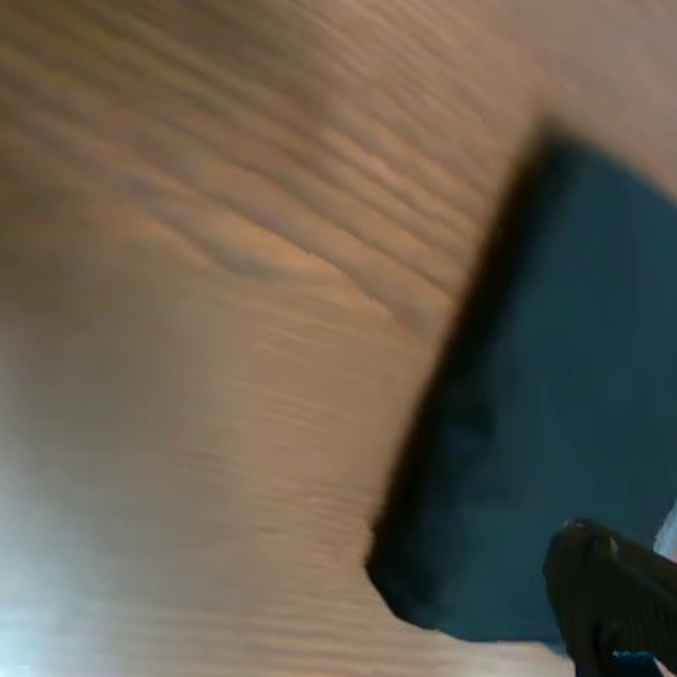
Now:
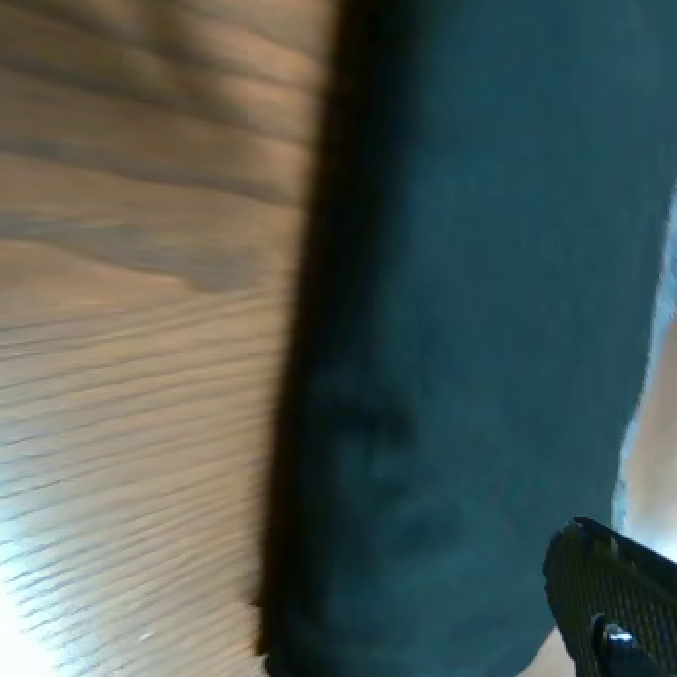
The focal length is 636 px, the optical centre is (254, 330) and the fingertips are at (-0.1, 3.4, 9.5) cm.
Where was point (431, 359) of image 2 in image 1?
[514, 398]
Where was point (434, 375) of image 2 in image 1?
[513, 403]
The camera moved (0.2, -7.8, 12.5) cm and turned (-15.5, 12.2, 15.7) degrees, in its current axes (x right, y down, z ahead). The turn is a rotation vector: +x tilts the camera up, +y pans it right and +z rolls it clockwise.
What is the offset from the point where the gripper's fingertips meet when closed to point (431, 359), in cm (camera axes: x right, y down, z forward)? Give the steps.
In image 1: (514, 398)
Lens distortion: small
Corrected for the turn = (514, 398) rotated by (15.5, -12.2, -15.7) degrees = (356, 175)
Shift in y = 175 − 359 = -184 px
Pixels from centre = 175 − 330 = -155 px
Depth = (focal length × move down − pixels from centre × move ahead) ÷ shift = (636 × (-7.8) − (-155) × 12.5) ÷ (-184) = (-4960.8 − (-1937.5)) ÷ (-184) = -3023.3 ÷ (-184) = 16.4 cm
Right of the camera = (x − centre x) × depth ÷ focal length = (431 − 254) × 16.4 ÷ 636 = 4.6 cm
Down from the camera = (y − centre y) × depth ÷ focal length = (359 − 330) × 16.4 ÷ 636 = 0.7 cm
Offset = (right, down, depth) − fingertips = (4.6, 0.7, 16.4) − (-0.1, 3.4, 9.5) = (4.7, -2.7, 6.9) cm
Between the fingers? no
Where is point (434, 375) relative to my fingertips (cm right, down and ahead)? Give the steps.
In image 1: (513, 403)
Lens distortion: small
Corrected for the turn = (513, 403) rotated by (15.5, -12.2, -15.7) degrees = (356, 180)
Shift in y = 180 − 375 = -195 px
Pixels from centre = 180 − 330 = -150 px
Depth = (focal length × move down − pixels from centre × move ahead) ÷ shift = (636 × (-7.8) − (-150) × 12.5) ÷ (-195) = (-4960.8 − (-1875)) ÷ (-195) = -3085.8 ÷ (-195) = 15.8 cm
Right of the camera = (x − centre x) × depth ÷ focal length = (434 − 254) × 15.8 ÷ 636 = 4.5 cm
Down from the camera = (y − centre y) × depth ÷ focal length = (375 − 330) × 15.8 ÷ 636 = 1.1 cm
Offset = (right, down, depth) − fingertips = (4.5, 1.1, 15.8) − (-0.1, 3.4, 9.5) = (4.6, -2.3, 6.3) cm
Between the fingers? no
